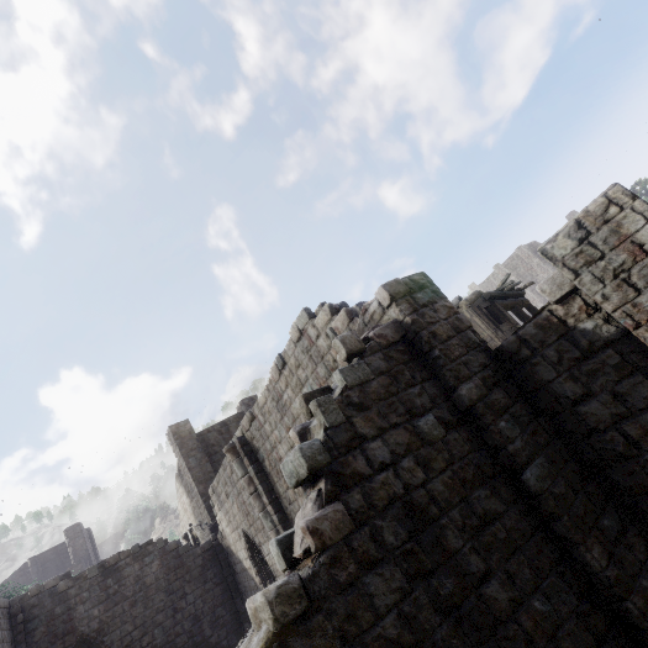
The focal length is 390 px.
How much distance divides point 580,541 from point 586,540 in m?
0.09

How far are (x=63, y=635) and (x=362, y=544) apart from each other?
66.3 ft

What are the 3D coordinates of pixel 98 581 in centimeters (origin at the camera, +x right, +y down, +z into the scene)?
(-1078, 1226, 1851)

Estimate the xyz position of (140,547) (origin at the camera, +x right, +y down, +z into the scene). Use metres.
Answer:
(-9.45, 11.42, 19.98)

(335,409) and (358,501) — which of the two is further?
(335,409)

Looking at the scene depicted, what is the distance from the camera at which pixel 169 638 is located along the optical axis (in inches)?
725

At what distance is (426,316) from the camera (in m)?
7.28

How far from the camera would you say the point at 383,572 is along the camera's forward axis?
15.5 feet

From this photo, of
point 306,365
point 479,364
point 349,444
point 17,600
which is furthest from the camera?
point 17,600

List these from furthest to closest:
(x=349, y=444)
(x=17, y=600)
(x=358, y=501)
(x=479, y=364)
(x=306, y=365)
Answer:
(x=17, y=600), (x=306, y=365), (x=479, y=364), (x=349, y=444), (x=358, y=501)

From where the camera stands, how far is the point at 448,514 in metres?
5.48

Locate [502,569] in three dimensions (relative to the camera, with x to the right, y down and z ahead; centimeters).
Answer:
(225, 313, 531)

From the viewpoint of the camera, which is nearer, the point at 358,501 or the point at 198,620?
the point at 358,501

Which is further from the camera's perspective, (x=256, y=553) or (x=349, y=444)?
(x=256, y=553)

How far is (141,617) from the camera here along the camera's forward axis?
18409 mm

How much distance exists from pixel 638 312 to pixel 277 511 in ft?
38.9

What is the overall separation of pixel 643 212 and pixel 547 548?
4.70 m

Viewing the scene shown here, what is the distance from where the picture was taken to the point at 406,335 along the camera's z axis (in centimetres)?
719

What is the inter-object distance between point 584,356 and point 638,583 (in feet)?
9.93

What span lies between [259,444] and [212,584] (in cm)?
1150

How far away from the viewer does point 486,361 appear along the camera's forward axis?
7.17 m

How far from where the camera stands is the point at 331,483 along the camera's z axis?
16.8 feet

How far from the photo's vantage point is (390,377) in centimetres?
653
